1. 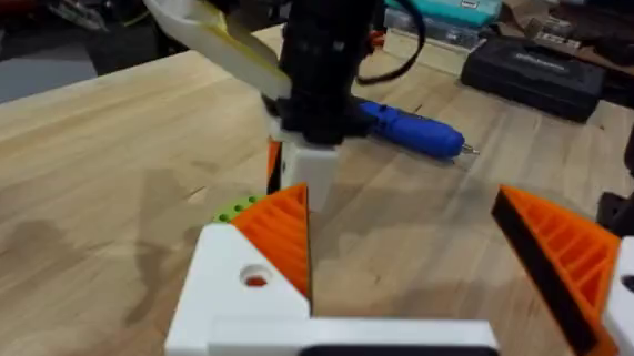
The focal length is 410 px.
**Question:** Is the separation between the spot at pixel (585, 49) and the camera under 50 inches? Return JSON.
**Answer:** {"answer": true}

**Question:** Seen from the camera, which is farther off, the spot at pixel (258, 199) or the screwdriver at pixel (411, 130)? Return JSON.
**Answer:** {"answer": "screwdriver at pixel (411, 130)"}

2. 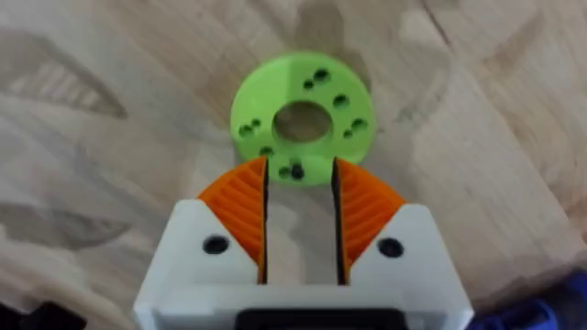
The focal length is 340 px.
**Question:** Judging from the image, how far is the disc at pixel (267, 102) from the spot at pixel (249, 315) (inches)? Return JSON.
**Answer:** {"answer_in": 5.1}

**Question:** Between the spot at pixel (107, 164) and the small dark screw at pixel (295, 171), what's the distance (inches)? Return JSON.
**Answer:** {"answer_in": 5.5}

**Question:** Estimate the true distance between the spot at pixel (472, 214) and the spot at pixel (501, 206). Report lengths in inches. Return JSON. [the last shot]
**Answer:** {"answer_in": 0.9}

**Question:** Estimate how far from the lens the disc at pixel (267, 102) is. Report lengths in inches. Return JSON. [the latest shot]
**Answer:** {"answer_in": 7.9}

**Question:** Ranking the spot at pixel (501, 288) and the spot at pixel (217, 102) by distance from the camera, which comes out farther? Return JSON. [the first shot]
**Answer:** {"answer": "spot at pixel (217, 102)"}

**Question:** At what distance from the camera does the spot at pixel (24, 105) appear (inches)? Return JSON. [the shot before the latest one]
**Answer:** {"answer_in": 21.0}

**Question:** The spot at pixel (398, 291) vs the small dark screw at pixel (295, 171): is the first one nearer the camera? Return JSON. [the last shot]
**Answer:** {"answer": true}

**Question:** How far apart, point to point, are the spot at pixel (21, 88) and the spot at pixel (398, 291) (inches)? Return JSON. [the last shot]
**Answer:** {"answer_in": 9.9}

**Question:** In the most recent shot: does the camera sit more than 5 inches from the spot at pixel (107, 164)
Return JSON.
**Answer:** {"answer": true}

